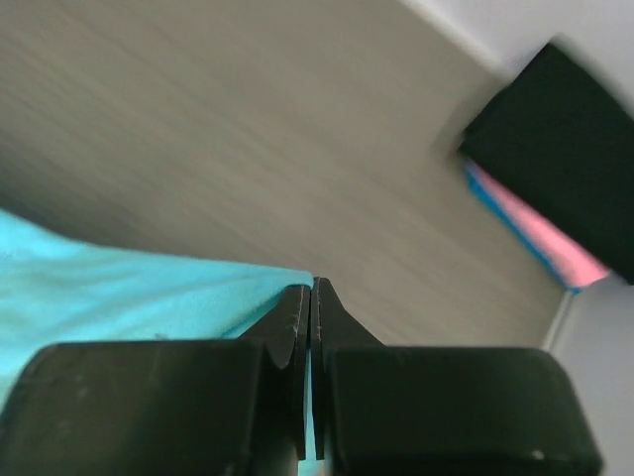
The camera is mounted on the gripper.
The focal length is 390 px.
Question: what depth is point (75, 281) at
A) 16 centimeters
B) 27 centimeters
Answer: B

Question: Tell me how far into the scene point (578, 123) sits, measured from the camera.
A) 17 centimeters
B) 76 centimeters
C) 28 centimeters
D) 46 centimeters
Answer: D

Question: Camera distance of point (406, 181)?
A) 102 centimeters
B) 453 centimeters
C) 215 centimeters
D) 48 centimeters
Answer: D

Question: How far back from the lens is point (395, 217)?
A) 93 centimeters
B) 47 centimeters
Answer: B

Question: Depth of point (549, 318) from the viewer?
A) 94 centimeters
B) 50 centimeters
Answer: B

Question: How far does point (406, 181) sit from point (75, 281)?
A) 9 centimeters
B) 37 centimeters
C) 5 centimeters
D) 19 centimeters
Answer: B

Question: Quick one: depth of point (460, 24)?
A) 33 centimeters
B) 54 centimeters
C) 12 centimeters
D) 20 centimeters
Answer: B

